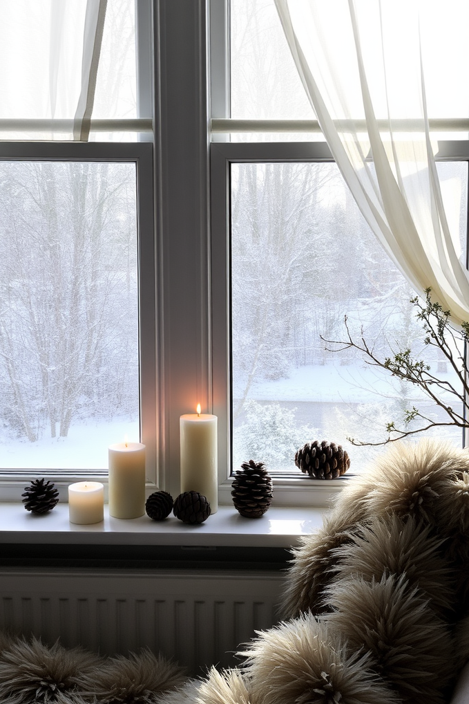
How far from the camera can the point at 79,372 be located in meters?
1.77

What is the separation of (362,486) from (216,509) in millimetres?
471

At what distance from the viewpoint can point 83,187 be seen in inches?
67.9

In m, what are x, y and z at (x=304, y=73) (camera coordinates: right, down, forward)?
(0.14, -0.57, 1.53)

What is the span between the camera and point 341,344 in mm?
1718

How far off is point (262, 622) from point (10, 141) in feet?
3.94

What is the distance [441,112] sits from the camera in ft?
5.45

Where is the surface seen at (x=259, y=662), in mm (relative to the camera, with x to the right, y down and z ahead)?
(36, 443, 1062)

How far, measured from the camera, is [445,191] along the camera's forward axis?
5.48ft

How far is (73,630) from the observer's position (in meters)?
1.62

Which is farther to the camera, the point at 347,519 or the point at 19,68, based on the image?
the point at 19,68

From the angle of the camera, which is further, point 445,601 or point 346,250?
point 346,250

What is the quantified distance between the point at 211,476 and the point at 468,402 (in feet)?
2.00

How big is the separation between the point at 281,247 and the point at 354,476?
1.78 feet

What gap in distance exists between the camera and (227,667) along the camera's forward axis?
159 centimetres

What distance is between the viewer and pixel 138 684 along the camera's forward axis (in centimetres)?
129

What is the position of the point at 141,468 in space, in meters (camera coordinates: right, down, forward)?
(-0.21, 0.26, 1.66)

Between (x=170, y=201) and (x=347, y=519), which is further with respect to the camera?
(x=170, y=201)

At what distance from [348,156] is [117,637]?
45.0 inches

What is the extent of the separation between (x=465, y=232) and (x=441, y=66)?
0.37 m

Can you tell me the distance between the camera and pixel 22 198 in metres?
1.73
